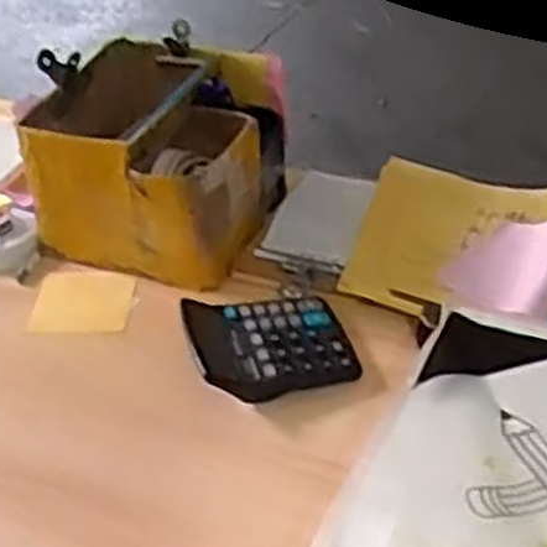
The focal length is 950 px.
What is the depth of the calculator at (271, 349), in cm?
86.0
